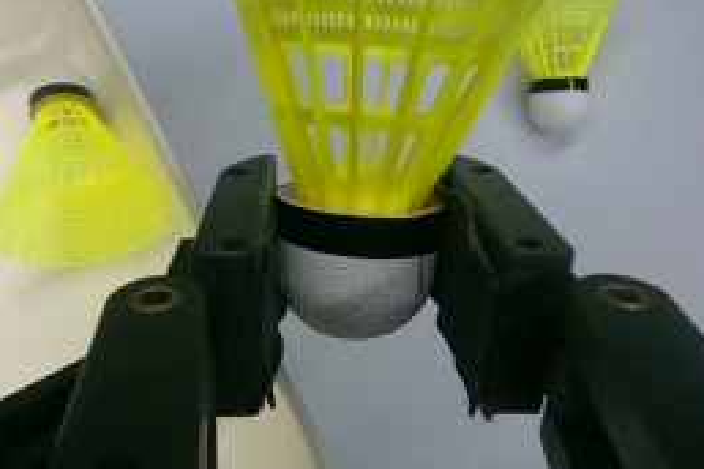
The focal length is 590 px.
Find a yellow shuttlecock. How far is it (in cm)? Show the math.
Pixel: (83, 208)
Edges: (17, 162), (167, 213)
Apparent span = sqrt((167 - 17)^2 + (213 - 162)^2) = 158 px
Real span ≈ 5.9 cm
Depth = focal length * real span / apparent span = 590 * 5.9 / 158 = 22.0 cm
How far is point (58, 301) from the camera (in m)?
0.246
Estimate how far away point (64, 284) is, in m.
0.248
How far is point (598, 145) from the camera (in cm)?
28.7
